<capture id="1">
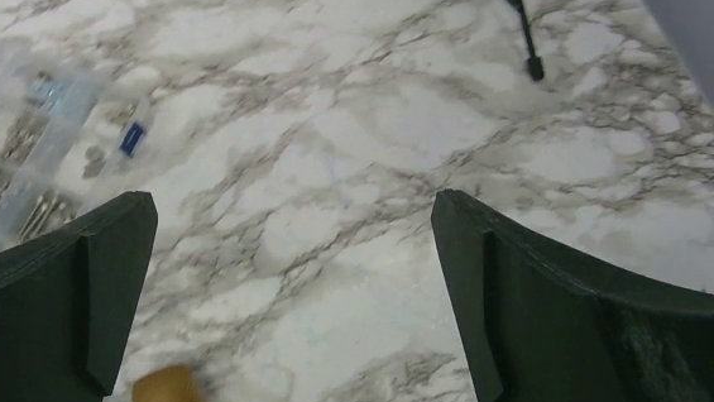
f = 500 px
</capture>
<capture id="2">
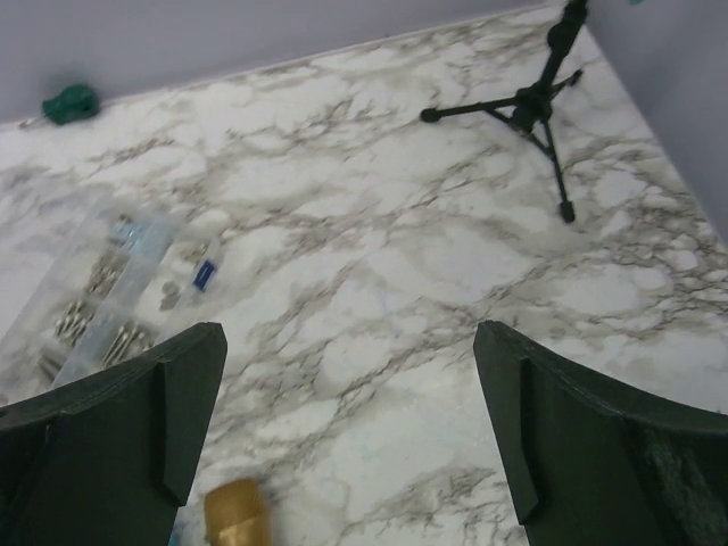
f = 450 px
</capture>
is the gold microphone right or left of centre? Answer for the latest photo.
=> Left
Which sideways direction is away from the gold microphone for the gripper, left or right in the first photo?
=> Right
